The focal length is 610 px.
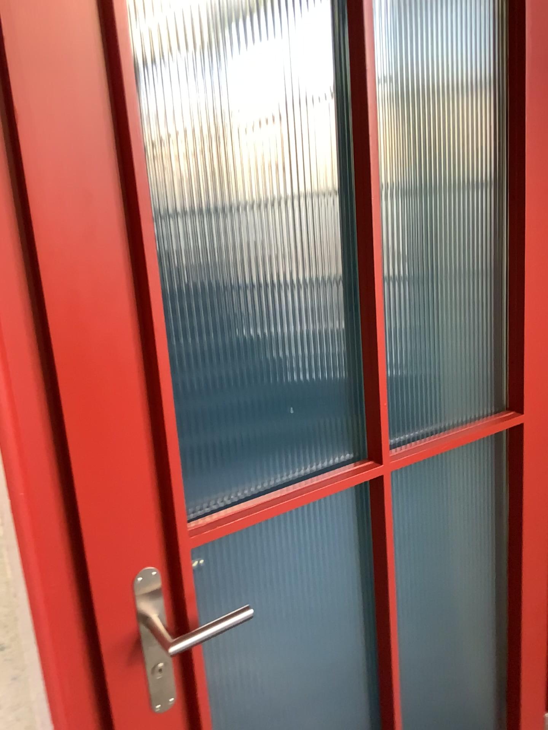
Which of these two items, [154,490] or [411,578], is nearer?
[154,490]

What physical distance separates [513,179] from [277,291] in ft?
7.87

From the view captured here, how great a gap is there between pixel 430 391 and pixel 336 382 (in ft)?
5.30

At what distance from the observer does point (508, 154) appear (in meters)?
1.17

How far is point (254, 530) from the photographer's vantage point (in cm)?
96

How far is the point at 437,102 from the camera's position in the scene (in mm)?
1467

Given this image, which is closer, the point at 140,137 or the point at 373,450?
the point at 140,137

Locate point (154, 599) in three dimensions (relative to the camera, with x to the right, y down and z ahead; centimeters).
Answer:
(-17, 34, 87)

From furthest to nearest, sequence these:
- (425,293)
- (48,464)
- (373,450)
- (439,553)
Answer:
(439,553)
(425,293)
(373,450)
(48,464)

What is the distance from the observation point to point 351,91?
936mm

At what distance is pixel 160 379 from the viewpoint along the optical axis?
2.60 feet

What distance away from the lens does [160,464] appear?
0.83 meters

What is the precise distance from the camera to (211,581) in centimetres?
93

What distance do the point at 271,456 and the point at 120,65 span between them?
2447 mm

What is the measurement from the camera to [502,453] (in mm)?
1309

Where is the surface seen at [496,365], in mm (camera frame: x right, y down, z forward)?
(469, 5, 1285)

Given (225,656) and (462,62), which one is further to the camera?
(462,62)

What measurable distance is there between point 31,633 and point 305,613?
499 millimetres

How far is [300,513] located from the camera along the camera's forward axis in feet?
3.33

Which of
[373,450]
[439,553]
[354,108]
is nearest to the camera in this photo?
[354,108]

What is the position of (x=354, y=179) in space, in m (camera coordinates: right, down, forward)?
(0.13, -0.29, 0.97)

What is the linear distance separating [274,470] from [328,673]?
1.88m

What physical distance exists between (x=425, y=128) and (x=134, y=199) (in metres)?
1.01
